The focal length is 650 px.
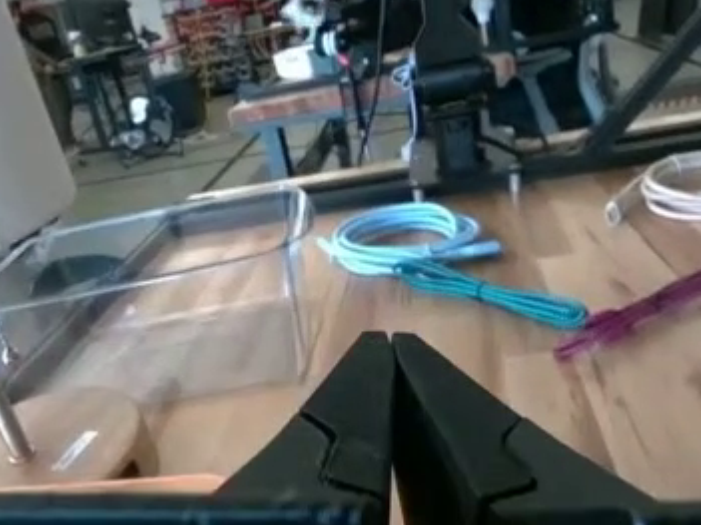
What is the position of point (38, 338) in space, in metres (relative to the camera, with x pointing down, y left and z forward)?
(0.058, 0.240, 0.490)

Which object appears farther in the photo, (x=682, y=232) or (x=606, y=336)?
(x=682, y=232)

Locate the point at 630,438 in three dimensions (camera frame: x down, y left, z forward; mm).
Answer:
(88, -140, 325)

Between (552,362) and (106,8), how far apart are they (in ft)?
16.544

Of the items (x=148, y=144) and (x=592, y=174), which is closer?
(x=592, y=174)

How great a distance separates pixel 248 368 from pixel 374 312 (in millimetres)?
106

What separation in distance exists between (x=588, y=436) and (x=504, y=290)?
6.06 inches

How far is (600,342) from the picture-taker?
15.91 inches

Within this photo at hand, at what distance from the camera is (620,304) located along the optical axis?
439 millimetres

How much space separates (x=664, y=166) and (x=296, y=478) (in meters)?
0.662

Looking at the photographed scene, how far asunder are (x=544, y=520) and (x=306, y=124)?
2.080 metres

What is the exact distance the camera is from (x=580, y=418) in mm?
346

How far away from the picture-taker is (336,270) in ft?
1.922

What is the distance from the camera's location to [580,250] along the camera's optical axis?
0.525 m

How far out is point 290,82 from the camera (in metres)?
2.212

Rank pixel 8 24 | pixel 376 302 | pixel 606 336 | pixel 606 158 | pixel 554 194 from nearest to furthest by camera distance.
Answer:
pixel 8 24 < pixel 606 336 < pixel 376 302 < pixel 554 194 < pixel 606 158

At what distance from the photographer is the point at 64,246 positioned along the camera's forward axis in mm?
571

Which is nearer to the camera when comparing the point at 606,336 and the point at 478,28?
the point at 606,336

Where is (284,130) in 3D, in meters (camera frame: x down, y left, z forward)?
(-0.423, 0.212, 2.072)

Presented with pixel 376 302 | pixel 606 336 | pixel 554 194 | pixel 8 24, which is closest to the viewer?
pixel 8 24

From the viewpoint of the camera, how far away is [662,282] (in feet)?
1.489

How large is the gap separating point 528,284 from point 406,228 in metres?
0.193

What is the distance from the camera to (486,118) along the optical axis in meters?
0.742
